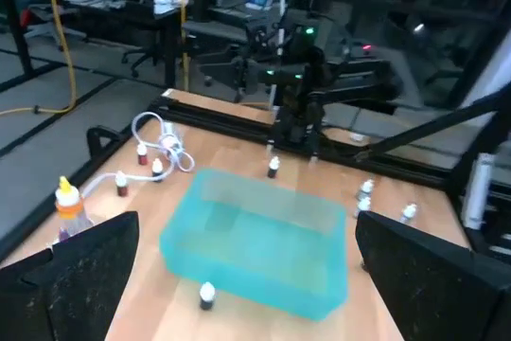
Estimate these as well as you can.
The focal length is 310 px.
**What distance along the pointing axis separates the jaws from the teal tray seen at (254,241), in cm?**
34.8

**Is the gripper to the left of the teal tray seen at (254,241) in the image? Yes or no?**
Yes.

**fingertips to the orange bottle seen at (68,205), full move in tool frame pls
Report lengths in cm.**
21.9 left, 12.5 down, 27.7 forward

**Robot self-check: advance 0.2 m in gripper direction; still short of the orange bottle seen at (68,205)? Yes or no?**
Yes.

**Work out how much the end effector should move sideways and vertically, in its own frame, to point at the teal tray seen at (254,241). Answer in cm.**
4.1 right, 22.4 down

